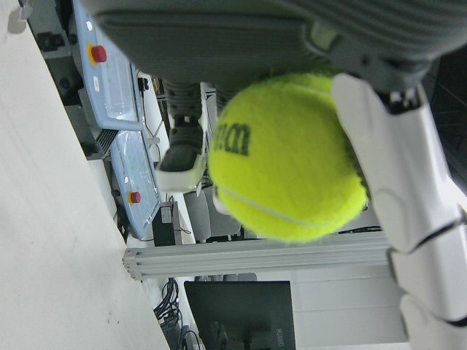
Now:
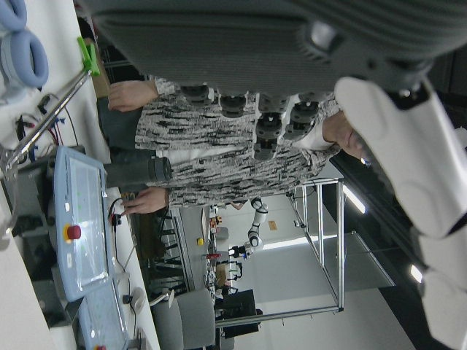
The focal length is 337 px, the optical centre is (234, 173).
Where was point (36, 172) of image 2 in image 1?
out of view
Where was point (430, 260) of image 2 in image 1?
moved
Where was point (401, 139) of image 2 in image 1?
moved
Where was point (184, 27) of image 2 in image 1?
on the gripper
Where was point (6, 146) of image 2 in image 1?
out of view
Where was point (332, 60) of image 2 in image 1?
on the gripper
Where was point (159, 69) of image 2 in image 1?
on the gripper
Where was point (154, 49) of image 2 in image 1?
on the gripper
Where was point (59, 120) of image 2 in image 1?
out of view
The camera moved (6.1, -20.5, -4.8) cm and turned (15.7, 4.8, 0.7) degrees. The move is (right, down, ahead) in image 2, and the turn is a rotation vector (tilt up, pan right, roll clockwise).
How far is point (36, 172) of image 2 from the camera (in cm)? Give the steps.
Same point in image 1: out of view, so can't triangulate
Estimated depth ≈ 62.0 cm
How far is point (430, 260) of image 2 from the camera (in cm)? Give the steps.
Same point in image 1: it moved, so can't triangulate
Estimated depth ≈ 13.5 cm
